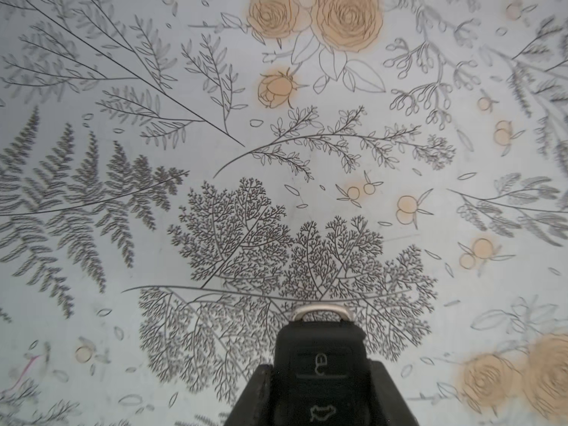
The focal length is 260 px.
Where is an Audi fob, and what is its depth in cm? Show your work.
Pixel: (320, 379)
Opposite edges: (272, 379), (369, 379)
Size in the image = 369 - 272 = 97 px
Real size ≈ 3.1 cm
Distance from the camera = focal length × real size / size in the image = 260 × 3.1 / 97 = 8.3 cm
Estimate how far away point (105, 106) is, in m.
0.136
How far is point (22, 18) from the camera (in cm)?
13.6
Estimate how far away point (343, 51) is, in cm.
14.5
